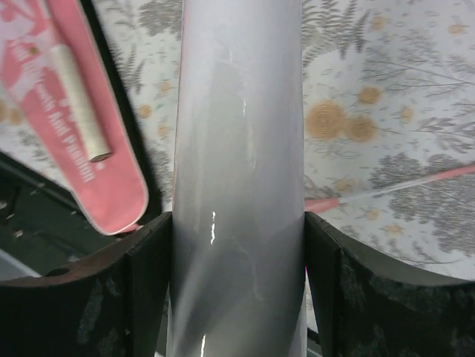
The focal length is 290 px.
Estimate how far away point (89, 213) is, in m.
0.400
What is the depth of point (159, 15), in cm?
38.7
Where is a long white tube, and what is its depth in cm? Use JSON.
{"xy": [236, 288], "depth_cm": 11.2}
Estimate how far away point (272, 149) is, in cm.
12.1
